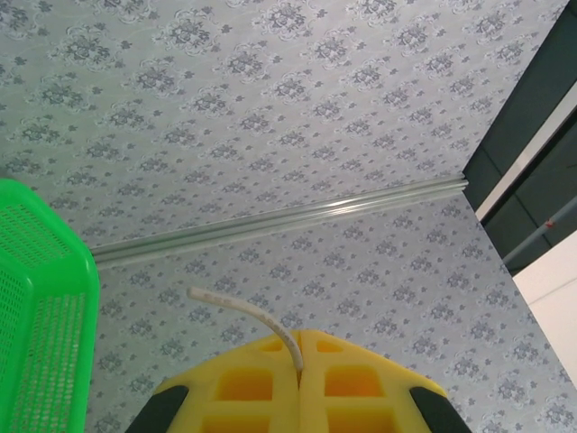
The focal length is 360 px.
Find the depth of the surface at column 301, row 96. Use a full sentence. Seen from the camera, the surface at column 301, row 96 lies at a depth of 588 mm.
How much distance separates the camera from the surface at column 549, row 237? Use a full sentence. The depth of the surface at column 549, row 237 is 2899 mm.
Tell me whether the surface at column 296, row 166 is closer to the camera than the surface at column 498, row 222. Yep.
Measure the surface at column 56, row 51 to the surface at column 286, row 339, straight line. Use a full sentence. The straight-line distance between the surface at column 56, row 51 and the surface at column 286, row 339 is 521 mm.
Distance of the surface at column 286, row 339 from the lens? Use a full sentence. In camera coordinates, the surface at column 286, row 339 has a depth of 74 mm.
